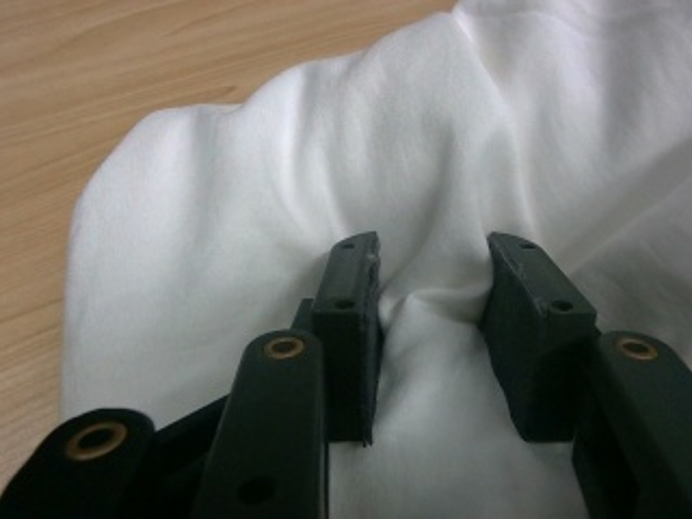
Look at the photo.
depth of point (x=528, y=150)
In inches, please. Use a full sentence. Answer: Point (x=528, y=150) is at a depth of 5.3 inches.
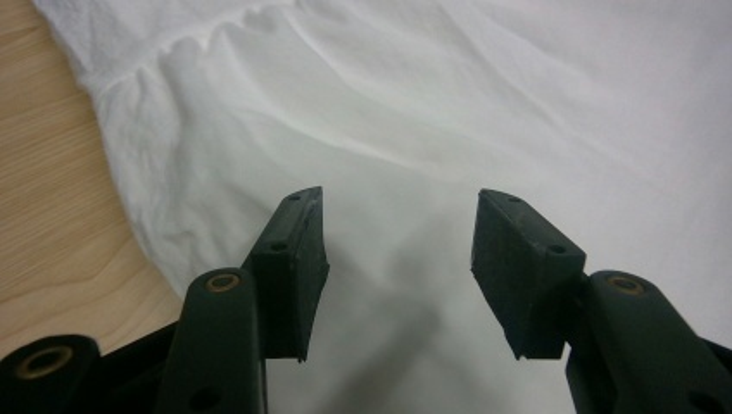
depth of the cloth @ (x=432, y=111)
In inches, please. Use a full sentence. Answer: The cloth @ (x=432, y=111) is at a depth of 7.7 inches.
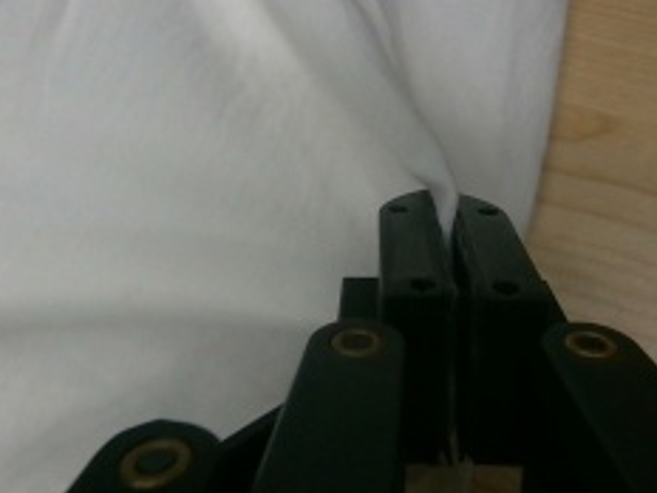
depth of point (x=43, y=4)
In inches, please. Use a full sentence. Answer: Point (x=43, y=4) is at a depth of 6.0 inches.
